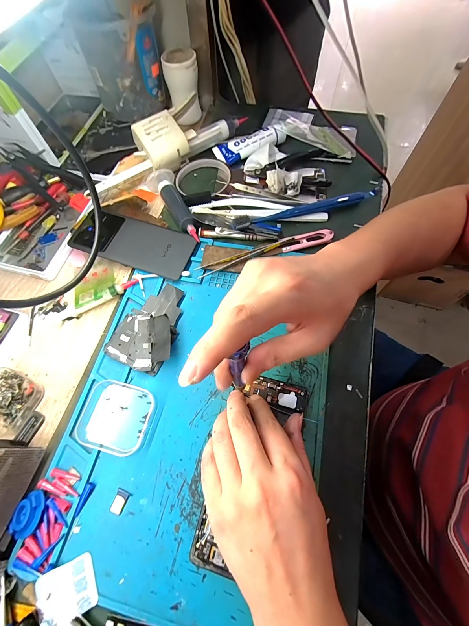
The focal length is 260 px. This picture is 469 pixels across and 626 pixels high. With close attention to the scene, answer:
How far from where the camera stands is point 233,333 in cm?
13.4

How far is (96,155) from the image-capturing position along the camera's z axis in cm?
42.0

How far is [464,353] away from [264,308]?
1279mm

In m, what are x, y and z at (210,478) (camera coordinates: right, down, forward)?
(-0.019, 0.127, 0.186)

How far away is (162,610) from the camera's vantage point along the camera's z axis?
0.605ft

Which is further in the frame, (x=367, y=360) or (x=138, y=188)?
(x=138, y=188)

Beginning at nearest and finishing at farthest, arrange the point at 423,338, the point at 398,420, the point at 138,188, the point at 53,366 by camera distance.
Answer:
the point at 53,366 → the point at 398,420 → the point at 138,188 → the point at 423,338

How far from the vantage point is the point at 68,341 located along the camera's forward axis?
0.296 m

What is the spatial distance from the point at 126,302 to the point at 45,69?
0.495 meters

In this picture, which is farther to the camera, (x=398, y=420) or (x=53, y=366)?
(x=398, y=420)

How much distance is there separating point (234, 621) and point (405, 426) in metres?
0.267

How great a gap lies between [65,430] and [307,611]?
9.63 inches

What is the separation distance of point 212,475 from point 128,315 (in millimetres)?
194

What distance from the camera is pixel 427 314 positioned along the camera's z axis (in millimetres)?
1108

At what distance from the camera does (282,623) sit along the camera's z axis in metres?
0.139

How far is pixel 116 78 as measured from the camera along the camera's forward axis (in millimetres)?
404

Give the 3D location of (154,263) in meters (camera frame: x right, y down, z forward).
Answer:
(-0.104, -0.061, 0.328)

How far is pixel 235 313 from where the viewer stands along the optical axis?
138mm

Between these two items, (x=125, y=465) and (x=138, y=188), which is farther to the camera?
(x=138, y=188)

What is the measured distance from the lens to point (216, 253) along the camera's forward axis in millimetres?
335

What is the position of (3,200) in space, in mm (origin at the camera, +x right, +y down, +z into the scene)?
(-323, -155, 354)

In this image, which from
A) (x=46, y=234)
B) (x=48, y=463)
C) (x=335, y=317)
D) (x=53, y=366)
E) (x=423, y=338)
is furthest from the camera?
(x=423, y=338)

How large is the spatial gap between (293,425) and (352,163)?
39.6cm
